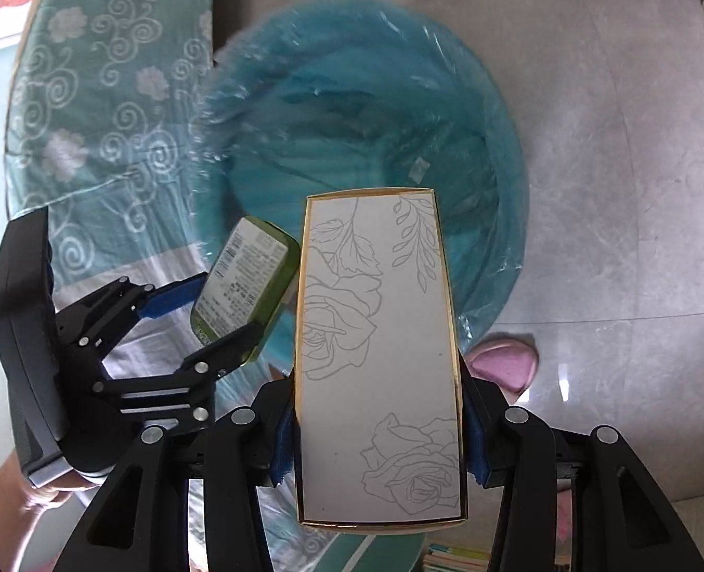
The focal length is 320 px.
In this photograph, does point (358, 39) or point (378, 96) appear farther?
point (378, 96)

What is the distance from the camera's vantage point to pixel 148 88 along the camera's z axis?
1.014ft

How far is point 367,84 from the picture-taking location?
9.53 inches

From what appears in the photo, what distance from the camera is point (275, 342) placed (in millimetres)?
232

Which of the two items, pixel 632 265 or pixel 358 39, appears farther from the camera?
pixel 632 265

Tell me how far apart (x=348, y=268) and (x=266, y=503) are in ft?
1.785

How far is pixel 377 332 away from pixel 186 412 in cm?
9.9

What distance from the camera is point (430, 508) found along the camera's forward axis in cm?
7.0

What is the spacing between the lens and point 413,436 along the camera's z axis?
0.262ft

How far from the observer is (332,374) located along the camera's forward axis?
0.091m

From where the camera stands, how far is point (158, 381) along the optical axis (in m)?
0.131

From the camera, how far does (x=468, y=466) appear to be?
0.075 meters

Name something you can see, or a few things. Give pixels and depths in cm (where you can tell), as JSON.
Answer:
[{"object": "green tin", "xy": [242, 276], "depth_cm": 18.8}, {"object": "teal swirl-patterned cover", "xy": [104, 109]}, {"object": "white box", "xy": [381, 354], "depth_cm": 9.0}, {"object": "pink slipper", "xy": [506, 359], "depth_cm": 39.1}, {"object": "grey tiled floor", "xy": [635, 198], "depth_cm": 25.3}]

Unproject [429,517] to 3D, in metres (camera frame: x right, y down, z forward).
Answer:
(0.019, 0.063, 0.069)

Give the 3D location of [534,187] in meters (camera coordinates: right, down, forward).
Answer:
(0.215, -0.117, 0.325)

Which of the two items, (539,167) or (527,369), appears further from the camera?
(527,369)

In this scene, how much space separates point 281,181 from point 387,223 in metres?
0.211

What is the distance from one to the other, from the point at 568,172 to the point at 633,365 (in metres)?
0.284
